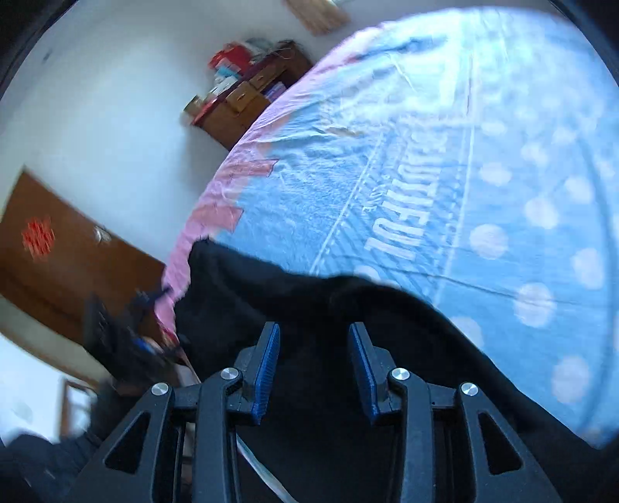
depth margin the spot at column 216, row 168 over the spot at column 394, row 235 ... 175.5 centimetres
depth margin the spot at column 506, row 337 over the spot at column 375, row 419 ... 4.2 centimetres
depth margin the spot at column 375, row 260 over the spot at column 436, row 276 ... 3.9 centimetres
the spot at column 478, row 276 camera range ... 13.5 centimetres
